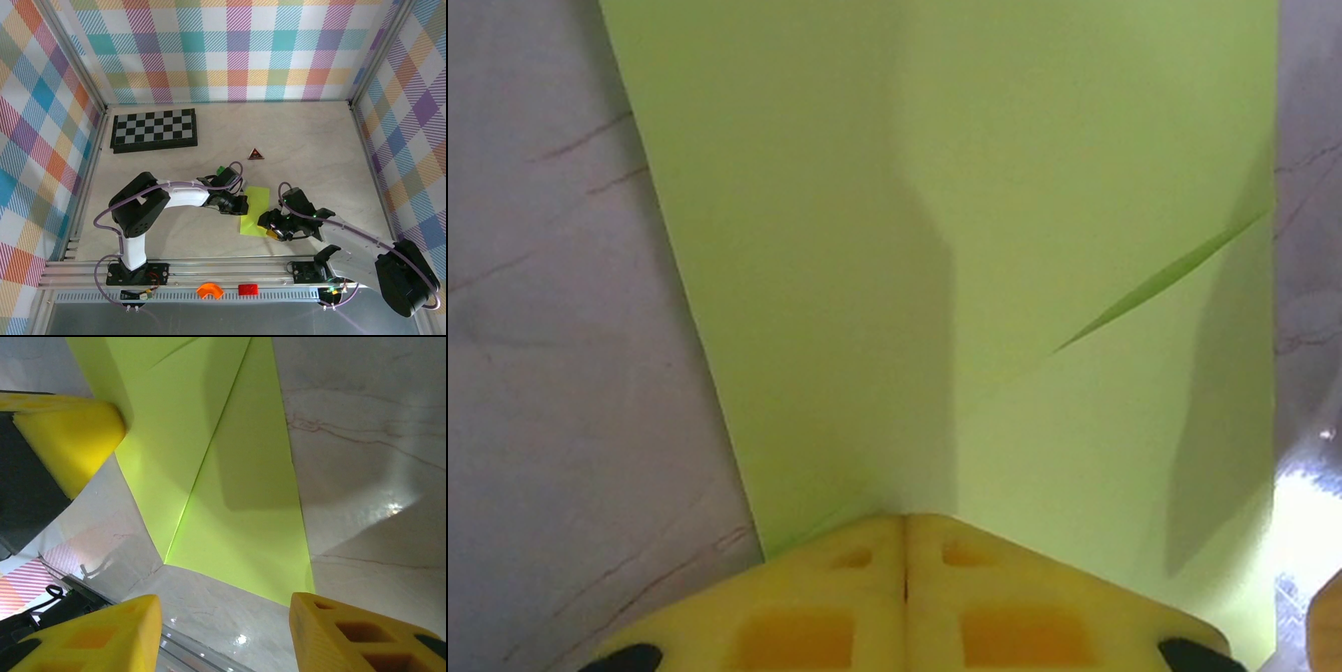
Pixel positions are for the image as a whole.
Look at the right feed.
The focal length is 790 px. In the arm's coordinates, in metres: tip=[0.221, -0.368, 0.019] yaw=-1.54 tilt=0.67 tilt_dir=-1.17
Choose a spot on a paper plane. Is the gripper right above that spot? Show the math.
Paper plane: pixel (952, 137)
Going straight down, the gripper lands at: (893, 551)
Gap right in the picture ≈ 0.007 m
Gap up in the picture ≈ 0.050 m
Picture right, in the arm's axes = (cos(yaw), sin(yaw)) = (cos(-1.54), sin(-1.54)) = (0.031, -1.000)
Picture up, in the arm's axes = (-sin(yaw), cos(yaw)) = (1.000, 0.031)
Move = gap right × picture right + gap up × picture up = 0.007 × (0.031, -1.000) + 0.050 × (1.000, 0.031) = (0.050, -0.005) m
New position = tip + move = (0.221, -0.368) + (0.050, -0.005) = (0.271, -0.373) m
Length of the move = √(0.050² + (-0.005)²) = 0.050 m
Lined up (within 0.02 m)? 0.050 ≥ 0.02, so no
